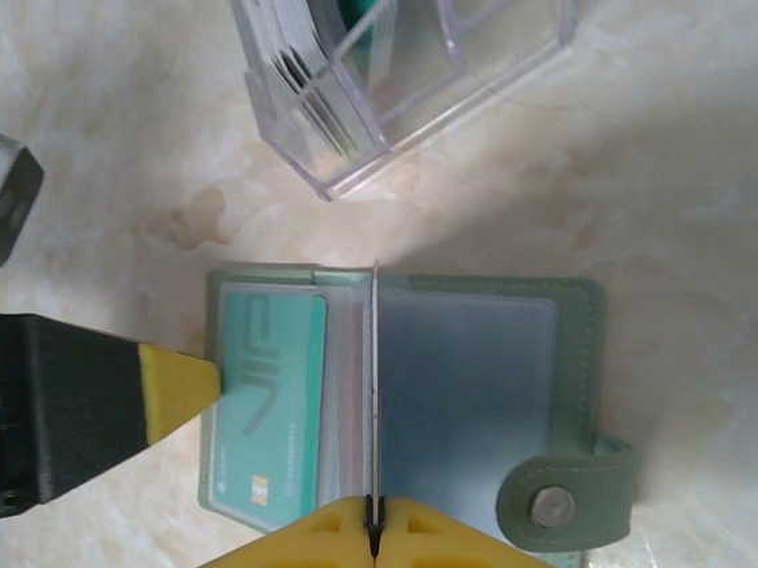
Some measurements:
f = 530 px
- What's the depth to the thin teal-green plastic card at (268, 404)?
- 20.0 centimetres
